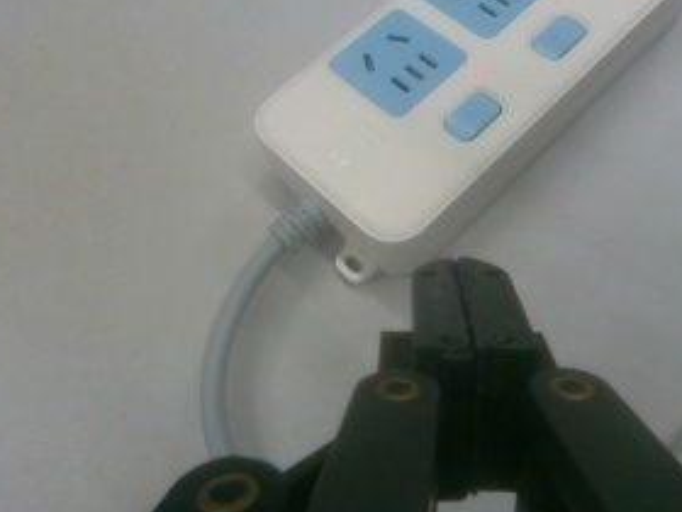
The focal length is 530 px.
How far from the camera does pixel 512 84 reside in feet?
0.53

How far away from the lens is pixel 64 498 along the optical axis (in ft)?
0.55

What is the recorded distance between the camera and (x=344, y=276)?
0.18 metres

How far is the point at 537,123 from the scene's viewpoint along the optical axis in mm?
158

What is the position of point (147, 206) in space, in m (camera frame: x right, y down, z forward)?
(-0.069, -0.018, 0.203)

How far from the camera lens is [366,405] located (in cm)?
6.9

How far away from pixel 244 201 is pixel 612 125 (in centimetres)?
13.6

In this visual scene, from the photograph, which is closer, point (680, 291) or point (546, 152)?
point (680, 291)

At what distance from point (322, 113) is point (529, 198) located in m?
0.07

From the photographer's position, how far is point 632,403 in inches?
5.76

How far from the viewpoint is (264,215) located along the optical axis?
193 millimetres

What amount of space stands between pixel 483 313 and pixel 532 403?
0.02 m

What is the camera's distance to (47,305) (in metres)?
0.19

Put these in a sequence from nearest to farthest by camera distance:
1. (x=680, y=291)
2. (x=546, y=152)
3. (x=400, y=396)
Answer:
1. (x=400, y=396)
2. (x=680, y=291)
3. (x=546, y=152)

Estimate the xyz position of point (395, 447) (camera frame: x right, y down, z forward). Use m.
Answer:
(0.006, 0.022, 0.061)

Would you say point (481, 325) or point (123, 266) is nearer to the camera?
point (481, 325)

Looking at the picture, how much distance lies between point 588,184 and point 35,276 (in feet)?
0.64
